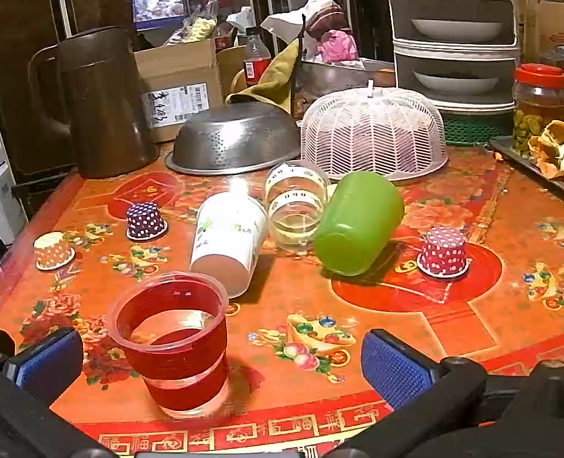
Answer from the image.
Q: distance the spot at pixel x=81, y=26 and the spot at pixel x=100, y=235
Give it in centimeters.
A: 94.9 centimeters
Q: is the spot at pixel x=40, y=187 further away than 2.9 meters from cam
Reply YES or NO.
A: NO
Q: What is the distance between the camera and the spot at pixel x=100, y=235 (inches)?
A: 20.5 inches
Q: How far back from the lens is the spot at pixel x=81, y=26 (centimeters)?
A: 112.8 centimeters
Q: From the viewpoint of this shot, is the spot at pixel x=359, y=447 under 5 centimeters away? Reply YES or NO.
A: NO
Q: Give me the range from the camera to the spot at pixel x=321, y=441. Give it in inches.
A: 9.7 inches
